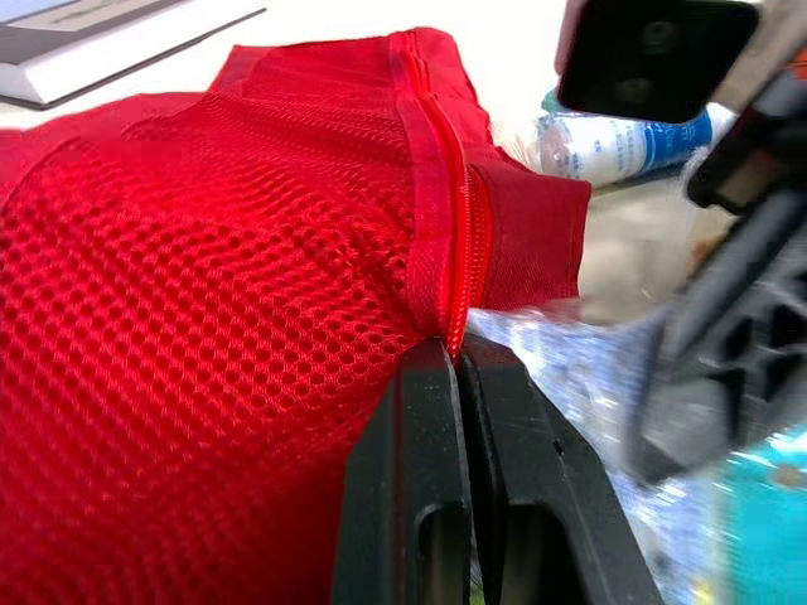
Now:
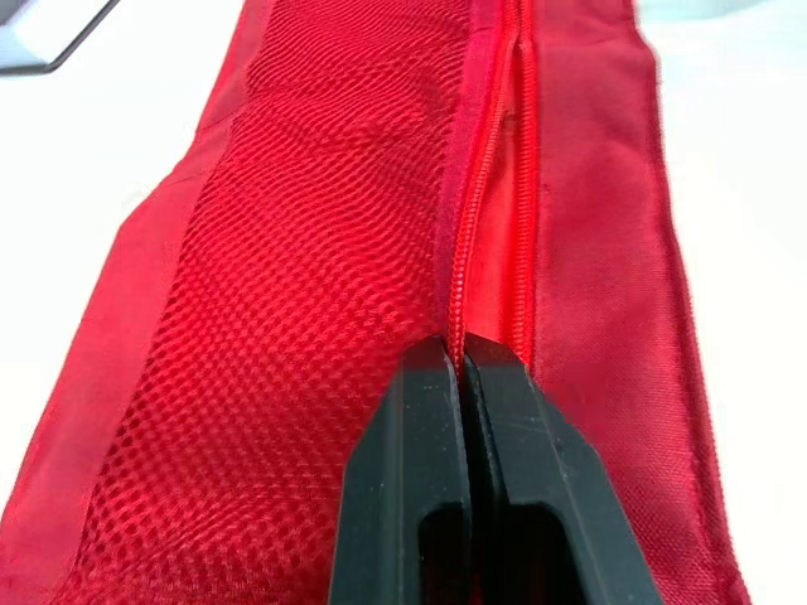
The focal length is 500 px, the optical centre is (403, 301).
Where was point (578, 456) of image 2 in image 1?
on the gripper
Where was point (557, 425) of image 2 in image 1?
on the gripper
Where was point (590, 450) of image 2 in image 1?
on the gripper
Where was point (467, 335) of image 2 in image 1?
on the gripper
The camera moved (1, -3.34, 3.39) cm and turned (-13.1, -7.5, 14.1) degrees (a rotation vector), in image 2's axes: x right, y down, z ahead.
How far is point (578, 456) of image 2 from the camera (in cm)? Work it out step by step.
Match in image 1: it moves with the camera, so can't triangulate
Estimated depth ≈ 6.2 cm
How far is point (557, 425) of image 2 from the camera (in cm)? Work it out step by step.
Match in image 1: it moves with the camera, so can't triangulate
Estimated depth ≈ 6.5 cm
